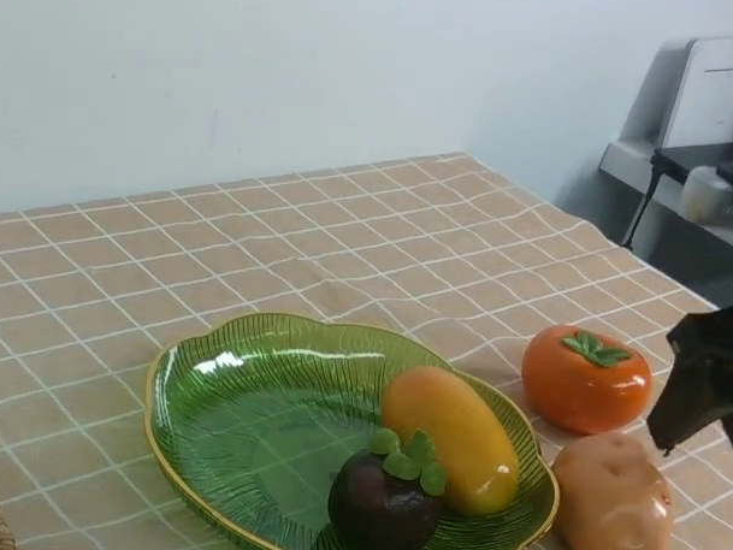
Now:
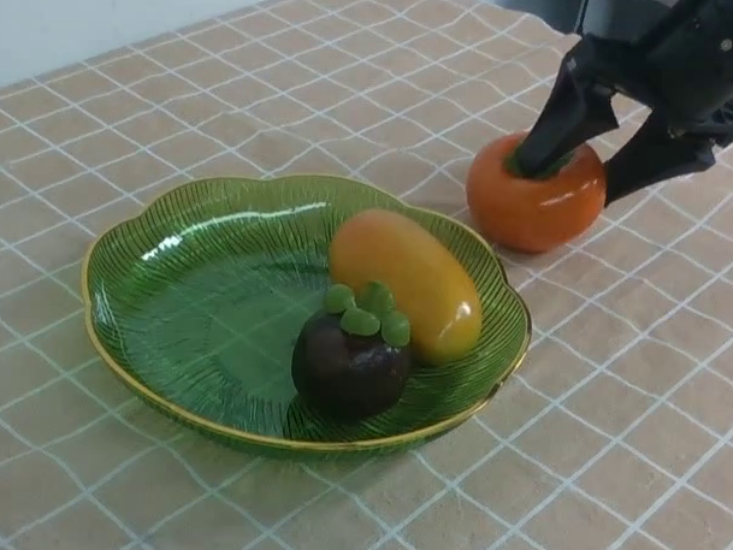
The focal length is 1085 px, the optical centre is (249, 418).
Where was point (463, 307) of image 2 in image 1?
[502, 470]
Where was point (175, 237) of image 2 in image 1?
[234, 360]
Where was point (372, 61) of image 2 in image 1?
[436, 236]
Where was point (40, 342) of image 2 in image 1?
[95, 433]
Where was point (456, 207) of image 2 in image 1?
[505, 378]
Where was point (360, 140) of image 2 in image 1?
[417, 303]
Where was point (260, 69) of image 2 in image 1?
[332, 224]
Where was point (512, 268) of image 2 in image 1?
[545, 444]
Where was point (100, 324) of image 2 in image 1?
[157, 426]
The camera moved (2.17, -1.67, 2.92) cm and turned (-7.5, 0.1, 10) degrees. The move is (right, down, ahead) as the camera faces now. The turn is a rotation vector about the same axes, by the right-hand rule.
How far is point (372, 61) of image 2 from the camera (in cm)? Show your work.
In image 1: (436, 236)
Lens distortion: small
Without the rotation = (436, 236) rotated by (7.5, -0.1, -10) degrees = (392, 56)
Shift in x = 392 - 372 = 20 px
Pixels from centre = 392 - 249 = 143 px
Depth = (focal length × move right - pixels from centre × move ahead) / shift = (1085 × 2.17 - 143 × 2.92) / 20 = (2354.45 - 417.56) / 20 = 1936.89 / 20 = 96.8 cm
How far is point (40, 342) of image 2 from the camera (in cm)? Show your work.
In image 1: (95, 433)
Lens distortion: small
Without the rotation = (95, 433) rotated by (7.5, -0.1, -10) degrees = (85, 318)
Shift in x = 85 - 40 = 45 px
Pixels from centre = 85 - 249 = -164 px
Depth = (focal length × move right - pixels from centre × move ahead) / shift = (1085 × 2.17 - (-164) × 2.92) / 45 = (2354.45 - (-478.88)) / 45 = 2833.33 / 45 = 63.0 cm
